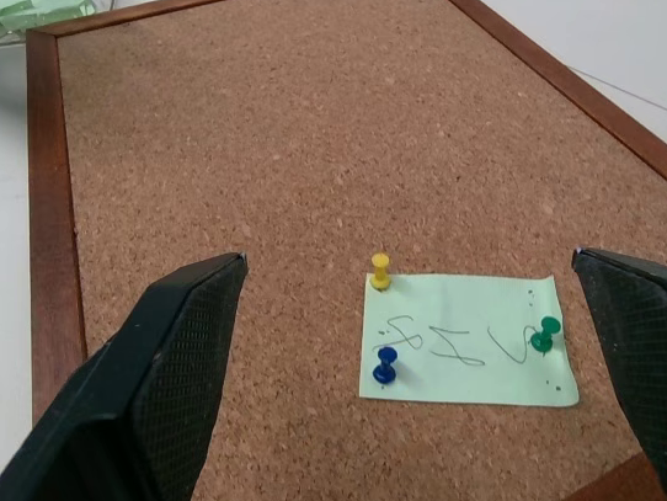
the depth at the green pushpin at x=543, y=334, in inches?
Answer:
Approximately 7 inches.
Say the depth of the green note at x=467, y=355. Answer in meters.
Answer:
Approximately 0.17 meters.
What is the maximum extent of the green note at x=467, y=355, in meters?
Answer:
Approximately 0.07 meters.
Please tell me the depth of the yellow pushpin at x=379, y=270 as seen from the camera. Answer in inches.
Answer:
Approximately 7 inches.
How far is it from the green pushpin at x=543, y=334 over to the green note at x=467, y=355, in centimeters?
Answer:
Approximately 3 centimeters.
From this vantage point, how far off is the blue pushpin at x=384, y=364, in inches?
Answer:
Approximately 7 inches.
